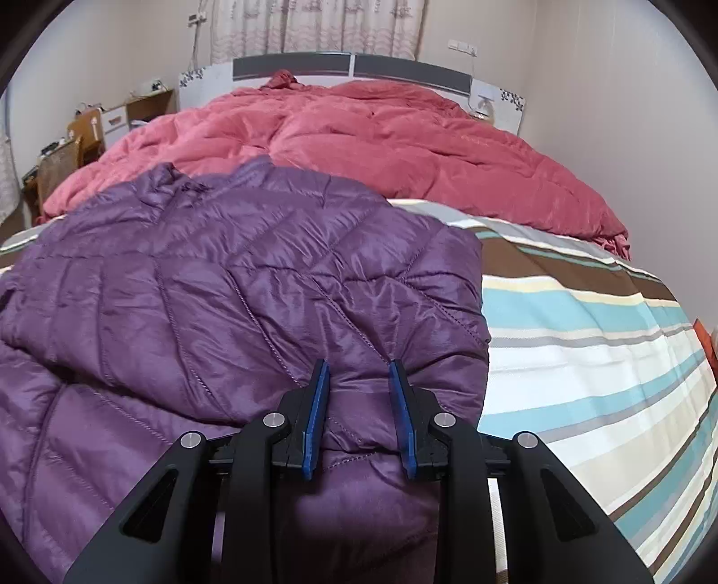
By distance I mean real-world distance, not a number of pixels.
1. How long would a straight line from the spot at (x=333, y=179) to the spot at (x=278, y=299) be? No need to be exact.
174 mm.
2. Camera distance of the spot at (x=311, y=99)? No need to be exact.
1139 mm.
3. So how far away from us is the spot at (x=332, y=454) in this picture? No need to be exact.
92 mm.
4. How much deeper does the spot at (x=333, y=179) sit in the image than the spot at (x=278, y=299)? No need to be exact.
127 mm.
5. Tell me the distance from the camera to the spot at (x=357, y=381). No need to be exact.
113 mm.
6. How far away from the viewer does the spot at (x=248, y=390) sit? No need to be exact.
99 mm.
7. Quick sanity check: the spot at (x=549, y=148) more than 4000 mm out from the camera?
No.
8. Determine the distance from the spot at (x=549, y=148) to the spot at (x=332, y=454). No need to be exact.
2306 mm.
